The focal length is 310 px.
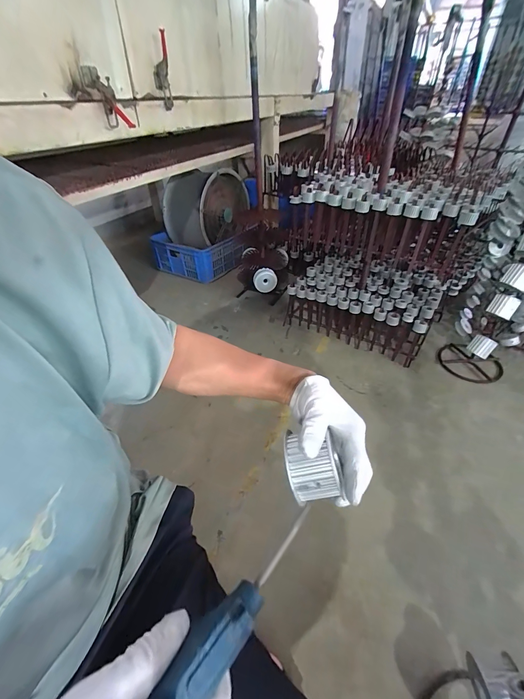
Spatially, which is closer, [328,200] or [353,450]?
[353,450]

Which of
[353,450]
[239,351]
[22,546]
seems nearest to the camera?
[22,546]

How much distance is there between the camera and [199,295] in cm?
150.9

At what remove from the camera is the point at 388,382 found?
3.363 ft

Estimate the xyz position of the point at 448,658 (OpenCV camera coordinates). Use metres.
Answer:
(0.312, 0.517, 0.515)

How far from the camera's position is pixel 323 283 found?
1.180 m

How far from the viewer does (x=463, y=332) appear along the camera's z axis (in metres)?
1.016

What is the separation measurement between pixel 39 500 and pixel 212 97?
1.304m

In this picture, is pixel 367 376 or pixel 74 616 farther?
pixel 367 376

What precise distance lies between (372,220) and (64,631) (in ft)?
3.414

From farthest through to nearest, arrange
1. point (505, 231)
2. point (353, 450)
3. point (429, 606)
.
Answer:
point (505, 231)
point (429, 606)
point (353, 450)

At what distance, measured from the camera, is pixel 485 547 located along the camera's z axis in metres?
0.644

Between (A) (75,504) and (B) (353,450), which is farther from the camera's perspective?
(B) (353,450)

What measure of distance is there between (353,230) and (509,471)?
2.586 feet

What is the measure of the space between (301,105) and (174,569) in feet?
7.098

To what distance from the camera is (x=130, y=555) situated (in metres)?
0.320

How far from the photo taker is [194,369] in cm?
40.0

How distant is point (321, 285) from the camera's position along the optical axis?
3.871ft

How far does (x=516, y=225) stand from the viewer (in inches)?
30.23

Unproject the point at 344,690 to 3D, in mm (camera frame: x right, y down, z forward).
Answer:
(133, 554, 499)

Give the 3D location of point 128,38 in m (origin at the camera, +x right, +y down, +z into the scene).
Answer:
(-0.324, -0.754, 0.744)

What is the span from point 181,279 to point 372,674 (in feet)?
5.068

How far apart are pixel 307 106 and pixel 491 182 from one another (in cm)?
134.3
